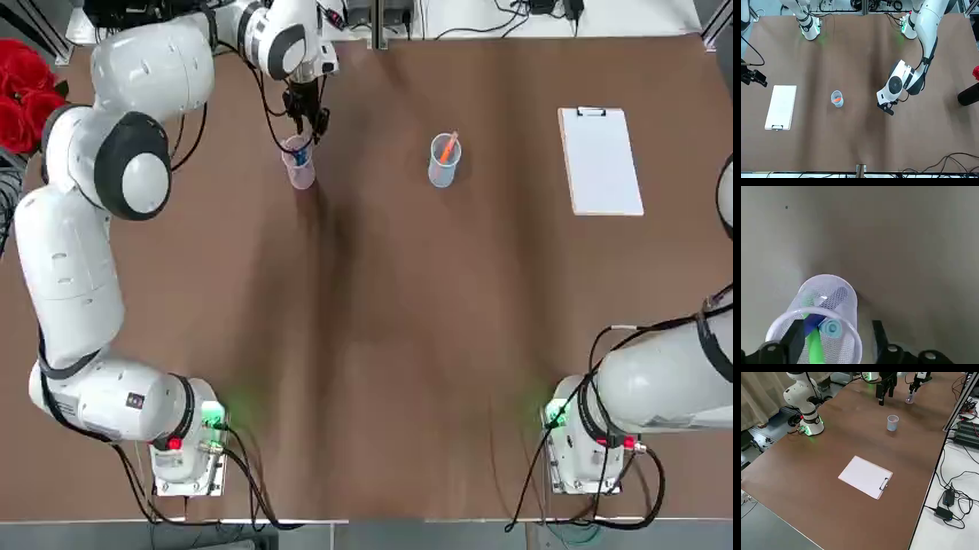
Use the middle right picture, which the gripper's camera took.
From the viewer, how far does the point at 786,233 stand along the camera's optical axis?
24.3 centimetres

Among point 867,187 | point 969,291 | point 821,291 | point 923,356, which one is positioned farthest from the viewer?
point 969,291

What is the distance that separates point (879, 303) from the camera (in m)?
0.280

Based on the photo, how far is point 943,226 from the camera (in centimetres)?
24.5

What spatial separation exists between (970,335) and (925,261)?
0.133 m

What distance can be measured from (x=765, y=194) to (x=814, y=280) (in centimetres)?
11.6

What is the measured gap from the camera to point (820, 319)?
0.701ft

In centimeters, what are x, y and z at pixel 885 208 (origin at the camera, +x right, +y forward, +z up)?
(3.0, 23.6, 7.8)

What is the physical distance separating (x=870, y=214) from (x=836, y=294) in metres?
0.103

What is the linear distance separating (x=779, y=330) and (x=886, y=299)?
0.146 metres

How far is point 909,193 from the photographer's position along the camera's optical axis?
23.1 centimetres

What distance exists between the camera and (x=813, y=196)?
228 millimetres

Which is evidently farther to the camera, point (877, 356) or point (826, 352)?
point (826, 352)

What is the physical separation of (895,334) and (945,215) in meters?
0.173

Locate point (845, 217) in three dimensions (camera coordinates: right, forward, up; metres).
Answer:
(-0.017, 0.238, 0.068)

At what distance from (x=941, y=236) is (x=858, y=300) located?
132 mm

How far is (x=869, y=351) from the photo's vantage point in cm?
30.8

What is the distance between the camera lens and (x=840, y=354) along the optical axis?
20.4cm

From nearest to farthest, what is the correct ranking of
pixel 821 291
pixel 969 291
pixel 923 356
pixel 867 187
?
pixel 923 356
pixel 821 291
pixel 867 187
pixel 969 291

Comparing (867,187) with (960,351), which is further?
(960,351)

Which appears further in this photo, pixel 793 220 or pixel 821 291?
pixel 793 220

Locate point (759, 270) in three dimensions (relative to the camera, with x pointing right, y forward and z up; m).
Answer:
(-0.131, 0.259, 0.005)

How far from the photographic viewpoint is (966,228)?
0.247m
